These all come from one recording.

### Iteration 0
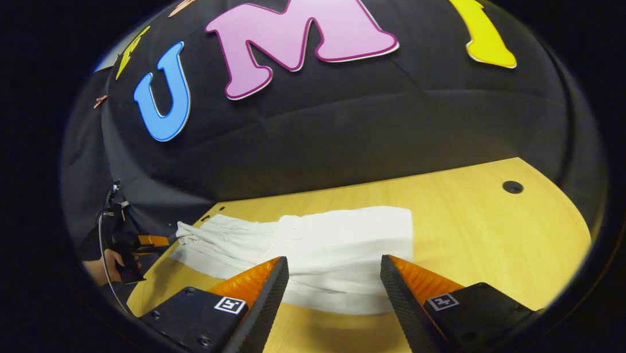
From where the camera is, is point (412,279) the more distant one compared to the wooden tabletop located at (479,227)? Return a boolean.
False
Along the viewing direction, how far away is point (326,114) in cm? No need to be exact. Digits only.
37
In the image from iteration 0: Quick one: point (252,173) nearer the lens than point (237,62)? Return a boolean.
False

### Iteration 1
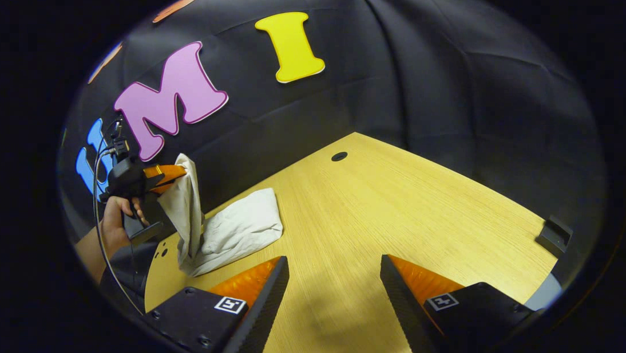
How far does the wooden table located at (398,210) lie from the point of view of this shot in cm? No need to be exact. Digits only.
30
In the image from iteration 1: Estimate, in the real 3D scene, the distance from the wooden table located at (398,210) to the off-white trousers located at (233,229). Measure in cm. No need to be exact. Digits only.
37
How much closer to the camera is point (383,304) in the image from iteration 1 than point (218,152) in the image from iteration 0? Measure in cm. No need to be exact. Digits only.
35
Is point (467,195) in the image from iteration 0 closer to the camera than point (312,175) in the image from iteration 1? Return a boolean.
True
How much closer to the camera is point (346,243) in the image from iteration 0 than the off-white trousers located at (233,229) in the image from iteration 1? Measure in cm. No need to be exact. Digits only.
13
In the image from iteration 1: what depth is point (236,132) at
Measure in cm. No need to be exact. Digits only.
55
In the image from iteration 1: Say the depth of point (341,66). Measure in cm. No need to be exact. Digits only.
57
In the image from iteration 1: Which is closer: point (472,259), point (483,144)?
point (472,259)
